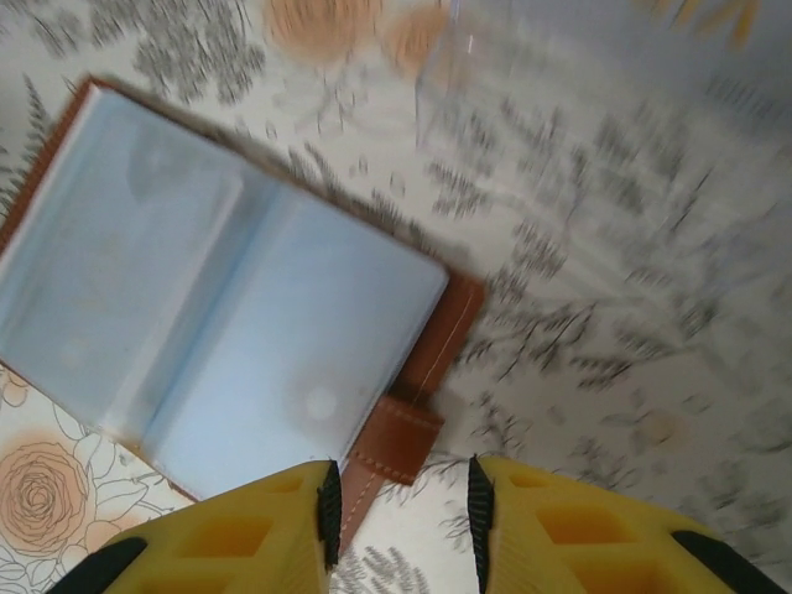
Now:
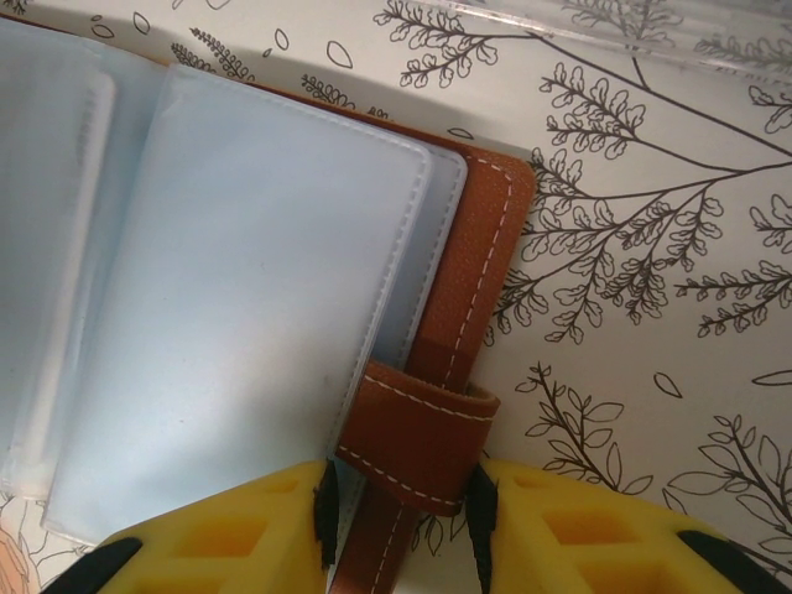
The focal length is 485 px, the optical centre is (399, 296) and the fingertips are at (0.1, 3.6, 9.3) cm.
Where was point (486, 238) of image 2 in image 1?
[453, 321]
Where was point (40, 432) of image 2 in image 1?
[132, 393]
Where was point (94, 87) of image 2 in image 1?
[230, 183]
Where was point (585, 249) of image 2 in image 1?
[520, 330]
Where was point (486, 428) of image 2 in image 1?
[436, 434]
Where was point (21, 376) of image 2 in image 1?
[133, 354]
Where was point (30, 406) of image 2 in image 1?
[133, 375]
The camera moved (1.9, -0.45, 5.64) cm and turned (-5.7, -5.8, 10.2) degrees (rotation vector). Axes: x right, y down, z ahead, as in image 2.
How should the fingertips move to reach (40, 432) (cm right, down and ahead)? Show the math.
Match in image 1: (132, 393)
Lens distortion: small
Without the rotation = (132, 393) rotated by (5.7, 5.8, -10.2) degrees = (212, 379)
Shift in x = 212 - 40 = 172 px
Pixels from centre = 212 - 399 = -187 px
Depth = (focal length * move right - pixels from centre * move ahead) / shift = (485 * 1.9 - (-187) * 5.64) / 172 = (921.5 - (-1054.68)) / 172 = 1976.18 / 172 = 11.5 cm
Right of the camera: about -8.7 cm
Down from the camera: about 3.3 cm
Offset = (right, down, depth) - fingertips = (-8.7, 3.3, 11.5) - (0.1, 3.6, 9.3) = (-8.8, -0.3, 2.2) cm
If I closed now, would that point be between the fingertips? no
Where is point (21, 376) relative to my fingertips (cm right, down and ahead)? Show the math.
Match in image 1: (133, 354)
Lens distortion: small
Without the rotation = (133, 354) rotated by (5.7, 5.8, -10.2) degrees = (205, 343)
Shift in x = 205 - 21 = 184 px
Pixels from centre = 205 - 399 = -194 px
Depth = (focal length * move right - pixels from centre * move ahead) / shift = (485 * 1.9 - (-194) * 5.64) / 184 = (921.5 - (-1094.16)) / 184 = 2015.66 / 184 = 11.0 cm
Right of the camera = (x - centre x) * depth / focal length = (21 - 399) * 11.0 / 485 = -8.6 cm
Down from the camera = (y - centre y) * depth / focal length = (376 - 296) * 11.0 / 485 = 1.8 cm
Offset = (right, down, depth) - fingertips = (-8.6, 1.8, 11.0) - (0.1, 3.6, 9.3) = (-8.7, -1.8, 1.7) cm
If I closed now, would that point be between the fingertips? no
